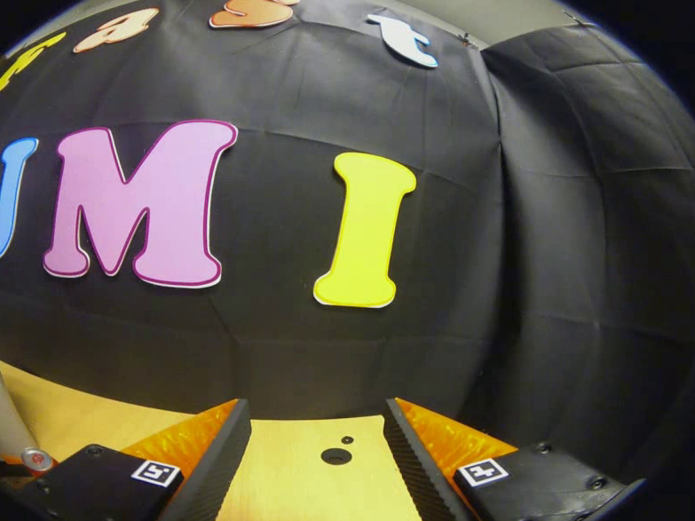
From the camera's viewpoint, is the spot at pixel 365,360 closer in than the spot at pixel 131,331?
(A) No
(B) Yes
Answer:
A
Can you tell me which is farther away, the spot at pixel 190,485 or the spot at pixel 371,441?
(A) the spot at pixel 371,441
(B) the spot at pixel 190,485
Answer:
A
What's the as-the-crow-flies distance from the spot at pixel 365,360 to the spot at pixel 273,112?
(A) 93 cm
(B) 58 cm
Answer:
B
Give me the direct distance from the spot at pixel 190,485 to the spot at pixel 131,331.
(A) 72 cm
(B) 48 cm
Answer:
B
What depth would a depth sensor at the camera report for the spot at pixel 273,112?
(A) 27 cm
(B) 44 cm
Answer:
B
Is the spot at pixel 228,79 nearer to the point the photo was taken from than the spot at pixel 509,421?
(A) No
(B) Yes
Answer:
B
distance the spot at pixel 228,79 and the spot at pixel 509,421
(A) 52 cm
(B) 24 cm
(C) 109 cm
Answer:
C
